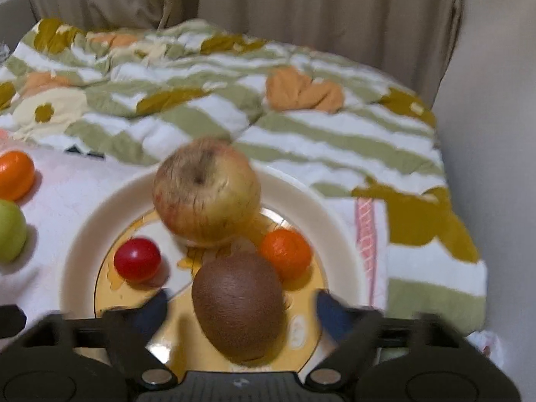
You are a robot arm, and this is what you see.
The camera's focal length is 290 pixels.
Operator: How wide does the hand have to open to take the brown fruit at (237, 293)? Give it in cm. A rough figure will do.
Robot: I'd say 5 centimetres.
Operator: I need to know which is nearer the camera, the small red fruit at (138, 257) or the brown fruit at (237, 293).
Robot: The nearer one is the brown fruit.
Operator: Distance, the brown fruit at (237, 293) to the small red fruit at (138, 257)? Give it in cm. A rough figure will do.
Robot: Roughly 7 centimetres in a straight line.
